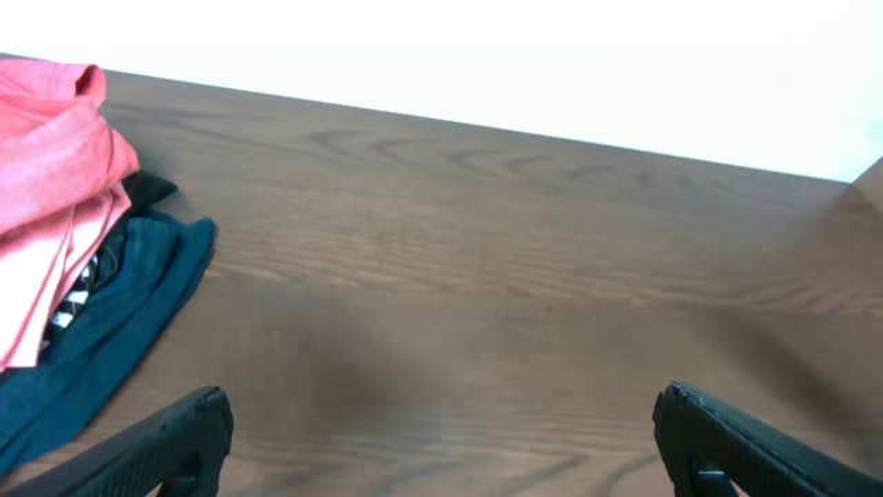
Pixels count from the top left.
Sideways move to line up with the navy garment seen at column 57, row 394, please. 28.1 centimeters to the left
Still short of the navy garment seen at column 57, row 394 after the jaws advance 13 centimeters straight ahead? Yes
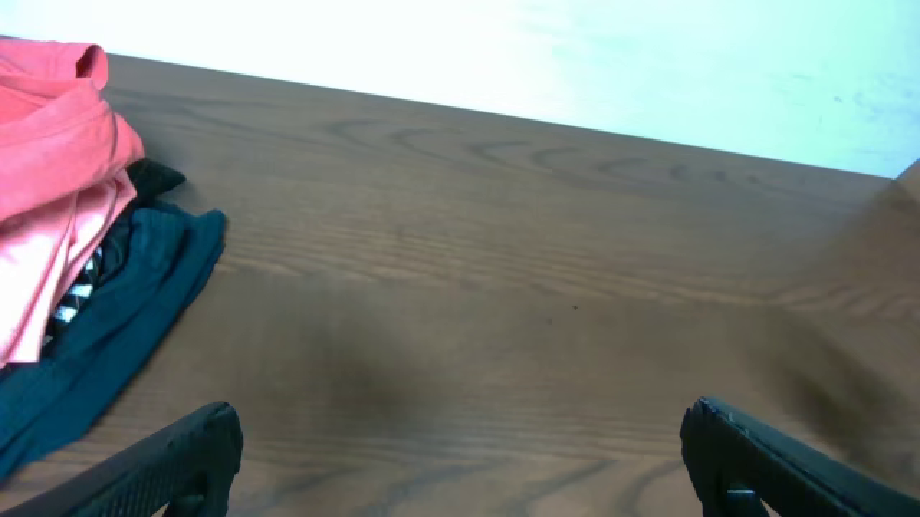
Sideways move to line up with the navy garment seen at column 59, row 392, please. 27.9 centimeters to the left
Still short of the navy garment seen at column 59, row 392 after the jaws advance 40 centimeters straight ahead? No
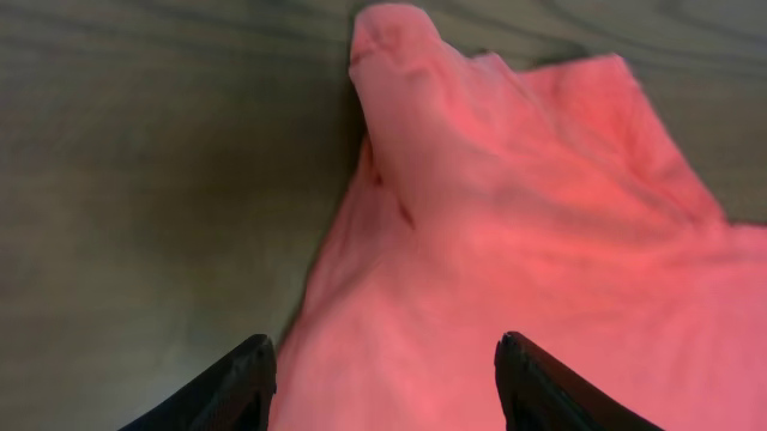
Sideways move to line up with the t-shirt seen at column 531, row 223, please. 7.9 centimeters to the right
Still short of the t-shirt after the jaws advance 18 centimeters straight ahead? No
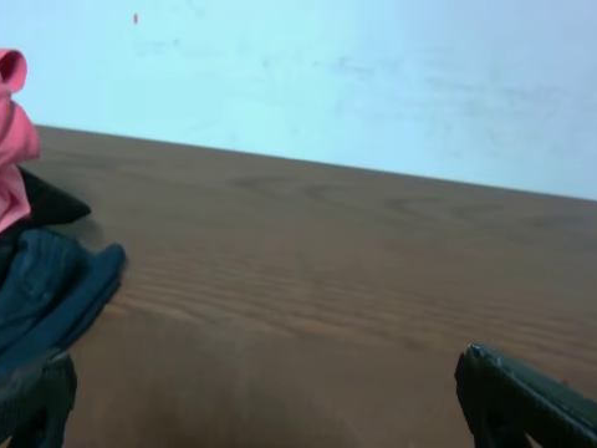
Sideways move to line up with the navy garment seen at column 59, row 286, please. 15.6 centimeters to the left
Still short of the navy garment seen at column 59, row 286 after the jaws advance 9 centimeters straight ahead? Yes
